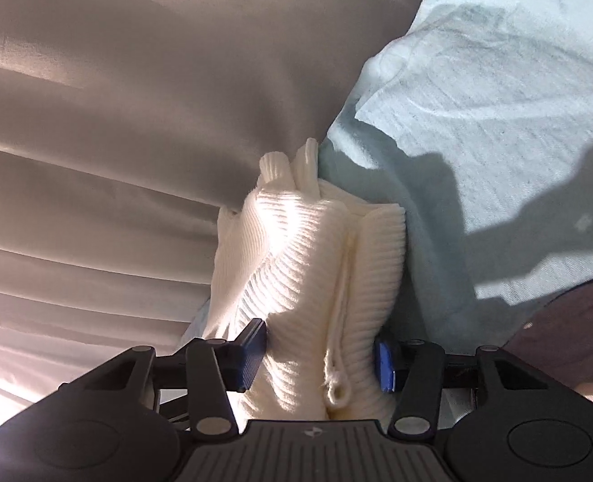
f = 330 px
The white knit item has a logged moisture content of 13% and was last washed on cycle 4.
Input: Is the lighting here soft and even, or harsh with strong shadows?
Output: harsh with strong shadows
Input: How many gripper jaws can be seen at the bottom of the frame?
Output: There are two gripper jaws.
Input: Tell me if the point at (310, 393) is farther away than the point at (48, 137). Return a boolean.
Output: False
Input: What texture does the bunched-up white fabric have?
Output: ribbed knit
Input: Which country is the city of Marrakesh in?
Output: Marrakesh is in Morocco.
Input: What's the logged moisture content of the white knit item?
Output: 13%
